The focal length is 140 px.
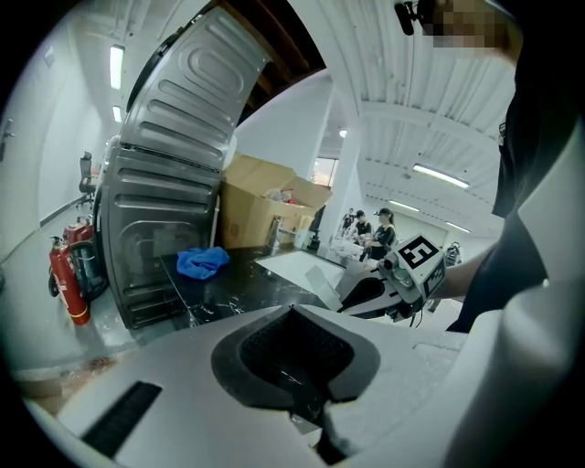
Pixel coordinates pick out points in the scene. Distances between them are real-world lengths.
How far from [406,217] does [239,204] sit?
577.8 centimetres

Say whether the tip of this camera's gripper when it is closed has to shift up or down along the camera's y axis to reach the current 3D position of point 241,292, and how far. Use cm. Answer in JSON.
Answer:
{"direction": "down", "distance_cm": 8.3}

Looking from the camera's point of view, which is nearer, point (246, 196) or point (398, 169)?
point (246, 196)

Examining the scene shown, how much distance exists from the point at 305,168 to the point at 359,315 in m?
1.356

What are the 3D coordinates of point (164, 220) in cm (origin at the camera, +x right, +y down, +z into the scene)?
(-55.5, -6.1, 46.8)

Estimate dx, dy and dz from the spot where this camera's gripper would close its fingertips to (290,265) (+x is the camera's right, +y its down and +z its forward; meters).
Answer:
(-0.017, 0.074, 0.452)

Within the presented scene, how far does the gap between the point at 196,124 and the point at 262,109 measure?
1.641 m

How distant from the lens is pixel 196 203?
57.9 cm

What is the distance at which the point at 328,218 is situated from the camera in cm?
199.9

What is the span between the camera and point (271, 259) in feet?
1.843

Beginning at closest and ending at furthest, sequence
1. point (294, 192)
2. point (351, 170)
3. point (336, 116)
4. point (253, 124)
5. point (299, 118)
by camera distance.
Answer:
point (294, 192) → point (299, 118) → point (253, 124) → point (351, 170) → point (336, 116)

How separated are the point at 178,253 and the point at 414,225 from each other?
615.1 centimetres

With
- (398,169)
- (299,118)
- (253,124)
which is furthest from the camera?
(398,169)

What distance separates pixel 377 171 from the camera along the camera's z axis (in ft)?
10.988

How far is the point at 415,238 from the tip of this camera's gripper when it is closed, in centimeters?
23.1

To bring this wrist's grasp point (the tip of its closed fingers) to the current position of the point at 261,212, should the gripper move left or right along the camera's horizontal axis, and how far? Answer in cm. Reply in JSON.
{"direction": "left", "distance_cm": 15.5}

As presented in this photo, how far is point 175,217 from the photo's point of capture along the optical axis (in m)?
0.512

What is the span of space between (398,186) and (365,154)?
1787 mm

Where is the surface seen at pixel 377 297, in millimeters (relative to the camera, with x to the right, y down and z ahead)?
(140, 103, 193)

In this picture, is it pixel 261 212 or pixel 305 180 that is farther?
pixel 305 180

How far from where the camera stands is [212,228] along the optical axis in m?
0.705

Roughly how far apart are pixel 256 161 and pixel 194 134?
41.1 cm

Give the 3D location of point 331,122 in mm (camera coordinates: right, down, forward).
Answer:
(788, -2274, 2292)

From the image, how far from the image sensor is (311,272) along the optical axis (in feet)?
0.753

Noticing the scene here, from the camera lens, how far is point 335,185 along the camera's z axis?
194.7 cm

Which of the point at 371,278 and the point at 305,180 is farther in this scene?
the point at 305,180

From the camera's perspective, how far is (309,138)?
1.250m
